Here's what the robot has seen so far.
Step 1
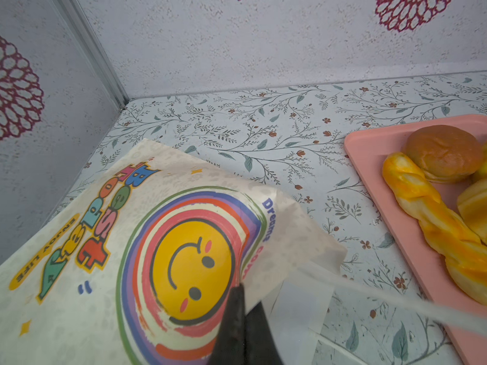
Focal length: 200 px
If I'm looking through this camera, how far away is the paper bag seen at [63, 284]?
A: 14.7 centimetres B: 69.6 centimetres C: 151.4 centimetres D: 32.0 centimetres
A
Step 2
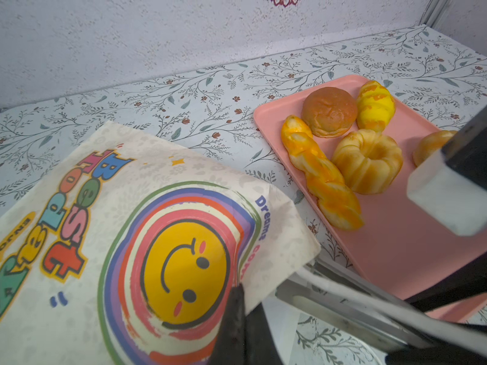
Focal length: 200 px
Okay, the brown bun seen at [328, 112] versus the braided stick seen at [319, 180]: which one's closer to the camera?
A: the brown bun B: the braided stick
B
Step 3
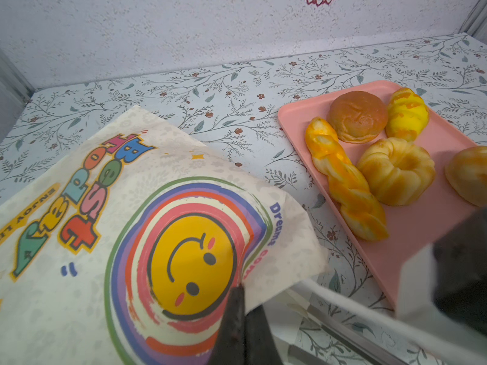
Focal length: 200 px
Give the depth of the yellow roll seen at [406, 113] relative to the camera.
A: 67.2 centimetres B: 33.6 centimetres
B
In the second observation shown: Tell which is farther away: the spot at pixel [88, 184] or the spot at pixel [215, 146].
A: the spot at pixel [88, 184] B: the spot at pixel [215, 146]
B
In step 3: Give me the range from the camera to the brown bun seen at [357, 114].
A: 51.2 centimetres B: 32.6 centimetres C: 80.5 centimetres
B
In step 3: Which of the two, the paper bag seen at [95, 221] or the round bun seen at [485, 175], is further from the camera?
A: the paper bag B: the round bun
B
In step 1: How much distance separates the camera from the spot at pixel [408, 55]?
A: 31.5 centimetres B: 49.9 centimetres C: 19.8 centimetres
B
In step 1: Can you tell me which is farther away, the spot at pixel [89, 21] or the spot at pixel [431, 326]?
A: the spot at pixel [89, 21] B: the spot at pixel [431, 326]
A
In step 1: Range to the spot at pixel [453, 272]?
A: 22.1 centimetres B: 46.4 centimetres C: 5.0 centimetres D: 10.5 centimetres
A
